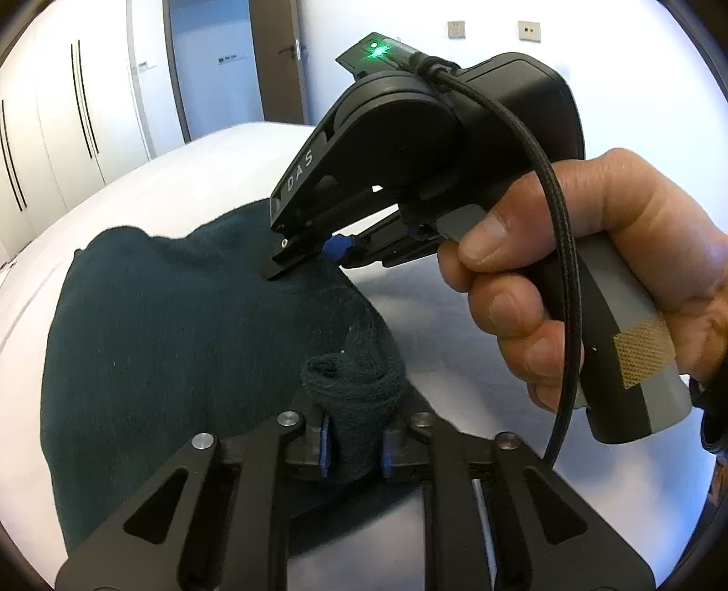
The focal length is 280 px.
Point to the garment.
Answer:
(173, 355)

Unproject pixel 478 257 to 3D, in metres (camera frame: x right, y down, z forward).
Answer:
(0.039, -0.012, 0.086)

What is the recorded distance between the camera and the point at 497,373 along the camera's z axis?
165mm

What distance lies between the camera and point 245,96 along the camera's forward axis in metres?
2.32

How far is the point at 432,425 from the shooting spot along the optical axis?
79 mm

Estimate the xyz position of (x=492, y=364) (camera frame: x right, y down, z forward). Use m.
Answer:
(0.090, 0.046, 0.170)

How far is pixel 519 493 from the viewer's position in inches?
1.91

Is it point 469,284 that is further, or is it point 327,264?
point 327,264

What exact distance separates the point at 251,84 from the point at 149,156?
1503 mm

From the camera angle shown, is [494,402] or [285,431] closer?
[285,431]

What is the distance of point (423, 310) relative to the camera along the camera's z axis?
21.0 cm

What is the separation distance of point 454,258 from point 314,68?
7.126 feet

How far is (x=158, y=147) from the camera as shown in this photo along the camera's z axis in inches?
63.00

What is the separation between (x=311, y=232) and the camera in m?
0.14

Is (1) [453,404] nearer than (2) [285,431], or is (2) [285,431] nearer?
(2) [285,431]

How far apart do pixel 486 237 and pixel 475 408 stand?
0.11 metres

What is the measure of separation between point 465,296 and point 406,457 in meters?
0.17

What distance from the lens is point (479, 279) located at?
9.5cm
